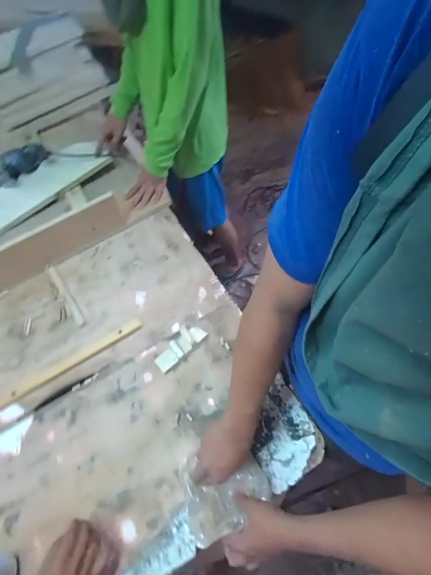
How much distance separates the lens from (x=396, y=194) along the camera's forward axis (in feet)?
0.61

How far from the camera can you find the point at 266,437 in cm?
60.3

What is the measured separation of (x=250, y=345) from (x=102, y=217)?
584mm

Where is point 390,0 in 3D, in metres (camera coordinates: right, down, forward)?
(0.104, -0.171, 0.177)

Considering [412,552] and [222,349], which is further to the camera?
[222,349]

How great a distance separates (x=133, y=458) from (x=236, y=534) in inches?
9.34

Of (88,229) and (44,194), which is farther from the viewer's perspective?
(44,194)

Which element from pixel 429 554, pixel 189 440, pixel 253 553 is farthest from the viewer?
pixel 189 440

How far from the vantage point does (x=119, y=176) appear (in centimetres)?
100.2

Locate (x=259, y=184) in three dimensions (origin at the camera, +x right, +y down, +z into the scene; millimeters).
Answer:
(281, -657, 1891)

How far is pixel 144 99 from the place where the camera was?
3.113 ft

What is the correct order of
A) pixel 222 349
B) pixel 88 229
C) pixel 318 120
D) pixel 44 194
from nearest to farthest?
pixel 318 120, pixel 222 349, pixel 88 229, pixel 44 194

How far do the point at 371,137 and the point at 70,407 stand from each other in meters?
0.72

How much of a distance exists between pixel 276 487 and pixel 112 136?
1.01 m

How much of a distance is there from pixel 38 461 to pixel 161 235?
0.59 meters

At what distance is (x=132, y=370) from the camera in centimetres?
68.4

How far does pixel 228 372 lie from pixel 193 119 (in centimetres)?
66.0

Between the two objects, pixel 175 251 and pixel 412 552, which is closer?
pixel 412 552

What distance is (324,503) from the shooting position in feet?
3.73

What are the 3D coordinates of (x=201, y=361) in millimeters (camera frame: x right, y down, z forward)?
(-33, 170, 682)

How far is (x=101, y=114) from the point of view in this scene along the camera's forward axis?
1166 mm

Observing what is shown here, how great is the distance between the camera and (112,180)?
993mm

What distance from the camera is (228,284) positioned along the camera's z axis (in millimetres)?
1581
